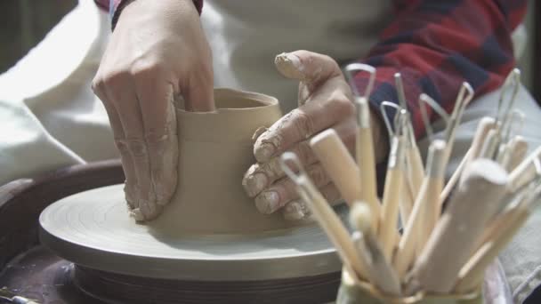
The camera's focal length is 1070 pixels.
Looking at the picture, what's the actual width of the unfinished clay vessel? Use centimetres.
Answer: Roughly 10.3 cm.
width of the wire sculpting tool at <392, 181>? Use centimetres.
Answer: About 1.0 cm, judging by the image.
How far does the unfinished clay vessel at <218, 169> sit from the wooden modeling tool at <365, 138>? Use centimetres.
Answer: roughly 26.2 cm
How far does the unfinished clay vessel lie from the point of view of this shot? Use centimetres.
Answer: The camera is 84.7 cm from the unfinished clay vessel.
